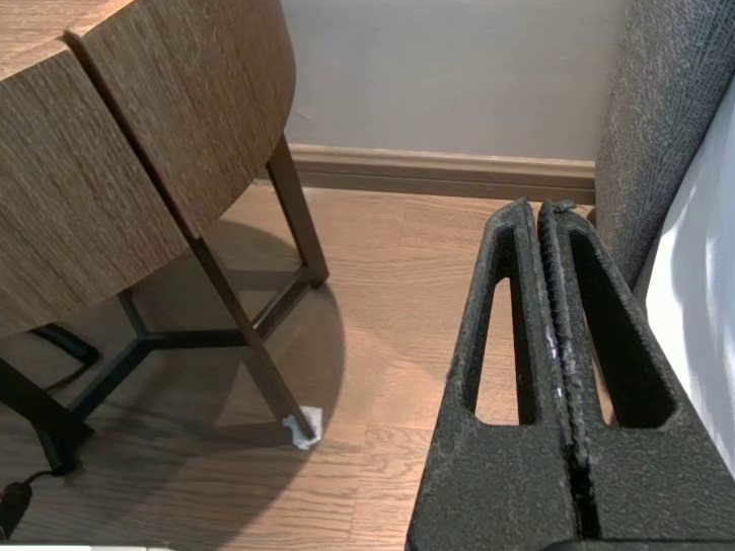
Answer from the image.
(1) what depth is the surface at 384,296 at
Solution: 1011 mm
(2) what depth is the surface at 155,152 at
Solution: 394 mm
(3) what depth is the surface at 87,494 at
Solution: 889 mm
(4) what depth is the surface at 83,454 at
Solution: 926 mm
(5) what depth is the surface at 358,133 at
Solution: 1065 mm
